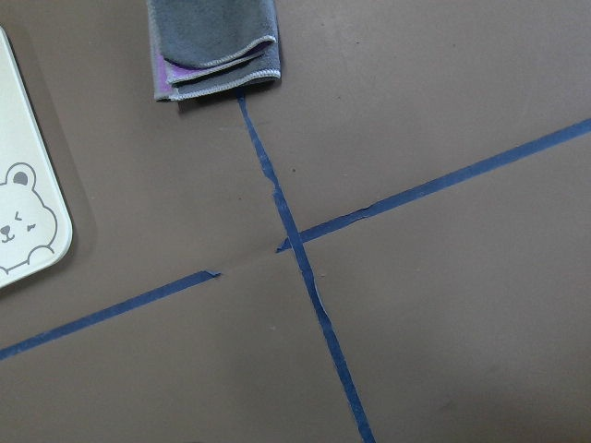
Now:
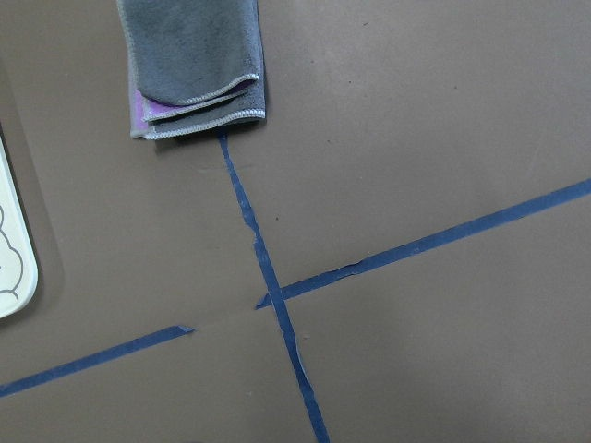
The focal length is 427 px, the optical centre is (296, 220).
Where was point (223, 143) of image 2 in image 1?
[242, 103]
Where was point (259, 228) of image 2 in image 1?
[278, 179]
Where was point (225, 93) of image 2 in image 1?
[243, 55]
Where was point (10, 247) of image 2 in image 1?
[44, 206]
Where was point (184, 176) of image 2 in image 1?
[206, 134]
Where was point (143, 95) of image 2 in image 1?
[166, 59]
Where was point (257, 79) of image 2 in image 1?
[273, 41]
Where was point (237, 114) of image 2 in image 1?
[255, 74]
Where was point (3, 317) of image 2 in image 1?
[40, 270]
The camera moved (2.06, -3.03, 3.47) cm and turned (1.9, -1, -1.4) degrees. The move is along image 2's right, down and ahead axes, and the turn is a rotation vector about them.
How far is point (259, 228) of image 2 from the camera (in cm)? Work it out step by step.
In image 1: (278, 179)
Lens distortion: small
With the camera's turn undone = (278, 179) rotated by (-1.9, 1, 1.4) degrees = (286, 193)
Shift in y = 193 − 228 = -35 px
Pixels from centre = 193 − 220 = -27 px
Depth = (focal length × move down − pixels from centre × move ahead) ÷ shift = (427 × (-3.03) − (-27) × 3.47) ÷ (-35) = (-1293.81 − (-93.69)) ÷ (-35) = -1200.12 ÷ (-35) = 34.3 cm
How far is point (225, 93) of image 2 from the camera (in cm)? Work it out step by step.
In image 1: (243, 55)
Lens distortion: small
With the camera's turn undone = (243, 55) rotated by (-1.9, 1, 1.4) degrees = (255, 70)
Shift in x = 255 − 225 = 30 px
Pixels from centre = 255 − 296 = -41 px
Depth = (focal length × move right − pixels from centre × move ahead) ÷ shift = (427 × 2.06 − (-41) × 3.47) ÷ 30 = (879.62 − (-142.27)) ÷ 30 = 1021.89 ÷ 30 = 34.1 cm
